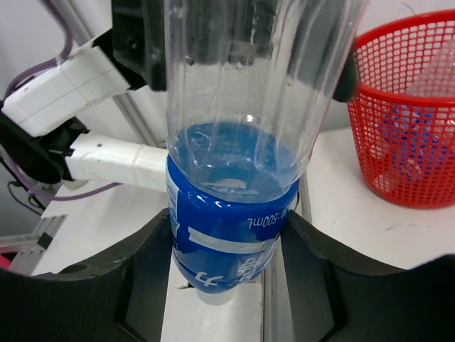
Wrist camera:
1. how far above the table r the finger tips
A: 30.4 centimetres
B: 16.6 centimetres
A: 30.4 centimetres
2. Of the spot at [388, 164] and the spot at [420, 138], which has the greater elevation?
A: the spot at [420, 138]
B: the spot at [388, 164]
A: the spot at [420, 138]
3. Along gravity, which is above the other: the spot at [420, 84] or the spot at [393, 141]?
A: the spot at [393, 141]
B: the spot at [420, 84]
A: the spot at [393, 141]
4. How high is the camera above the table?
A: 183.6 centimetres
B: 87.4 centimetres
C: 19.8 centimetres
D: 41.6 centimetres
D: 41.6 centimetres
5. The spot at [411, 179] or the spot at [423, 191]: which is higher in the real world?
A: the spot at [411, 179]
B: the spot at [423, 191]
A: the spot at [411, 179]
